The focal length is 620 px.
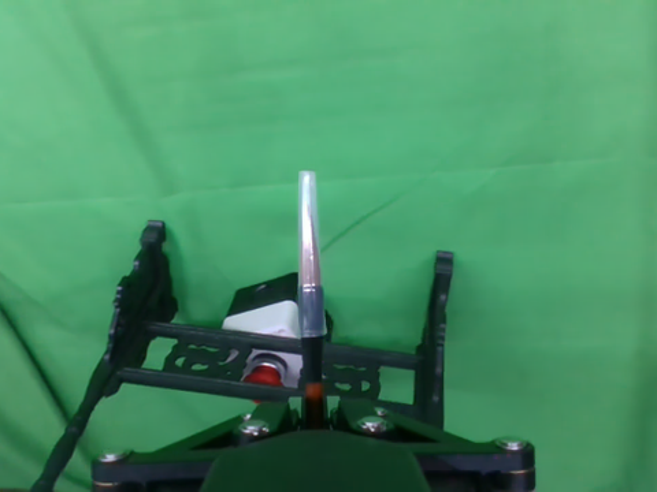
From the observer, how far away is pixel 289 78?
42.6 centimetres

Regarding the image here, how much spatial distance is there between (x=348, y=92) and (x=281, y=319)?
189 mm

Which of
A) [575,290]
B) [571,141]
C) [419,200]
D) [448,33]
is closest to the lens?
[448,33]

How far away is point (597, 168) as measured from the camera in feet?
1.44

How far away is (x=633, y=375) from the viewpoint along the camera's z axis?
0.56m

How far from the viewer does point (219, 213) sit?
0.51 m

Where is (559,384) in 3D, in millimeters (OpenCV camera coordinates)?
(215, 129, 580)

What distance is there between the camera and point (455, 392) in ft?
2.00

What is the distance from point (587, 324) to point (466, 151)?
0.20 m

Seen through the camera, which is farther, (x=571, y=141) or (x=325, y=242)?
(x=325, y=242)

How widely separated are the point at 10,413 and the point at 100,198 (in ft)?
1.20

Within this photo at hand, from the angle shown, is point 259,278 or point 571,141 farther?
point 259,278

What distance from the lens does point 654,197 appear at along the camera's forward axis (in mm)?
444

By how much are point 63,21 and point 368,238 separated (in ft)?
0.89

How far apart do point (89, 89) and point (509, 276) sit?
357 millimetres

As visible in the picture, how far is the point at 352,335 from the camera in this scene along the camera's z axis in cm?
57.7

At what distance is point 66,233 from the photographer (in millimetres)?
542

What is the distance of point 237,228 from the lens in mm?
515

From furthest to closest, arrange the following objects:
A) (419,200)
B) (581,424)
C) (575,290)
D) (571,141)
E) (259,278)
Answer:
(581,424) > (259,278) > (575,290) > (419,200) > (571,141)

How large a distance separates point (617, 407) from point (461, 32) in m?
0.39

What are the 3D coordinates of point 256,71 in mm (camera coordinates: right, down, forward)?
(-50, -121, 427)

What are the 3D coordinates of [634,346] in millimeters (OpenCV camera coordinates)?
(262, 86, 536)

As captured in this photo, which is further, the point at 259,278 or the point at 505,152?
the point at 259,278
